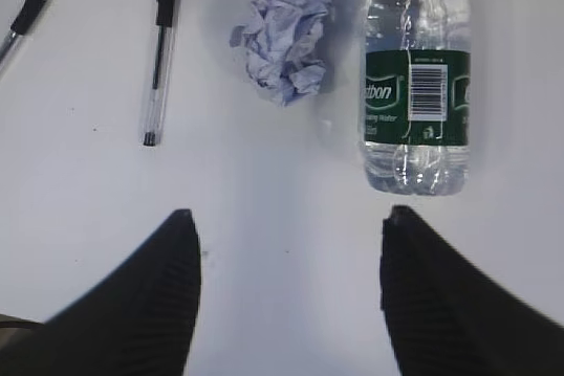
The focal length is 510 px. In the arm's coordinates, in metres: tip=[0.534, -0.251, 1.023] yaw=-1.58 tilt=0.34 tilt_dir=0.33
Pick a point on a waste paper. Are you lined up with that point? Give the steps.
Waste paper: pixel (284, 37)
Spot straight below the gripper: (319, 116)
Offset right in the image ≈ -0.018 m
Offset up in the image ≈ 0.051 m
Image right, in the arm's axes = (cos(yaw), sin(yaw)) = (cos(-1.58), sin(-1.58)) = (-0.009, -1.000)
Image up, in the arm's axes = (-sin(yaw), cos(yaw)) = (1.000, -0.009)
Move = offset right · image right + offset up · image up = -0.018 · (-0.009, -1.000) + 0.051 · (1.000, -0.009) = (0.051, 0.018) m
Goal = tip + move = (0.534, -0.251) + (0.051, 0.018) = (0.585, -0.233) m
Distance to move = √(0.051² + 0.018²) = 0.054 m
Lined up (within 0.02 m)? 0.054 ≥ 0.02, so no
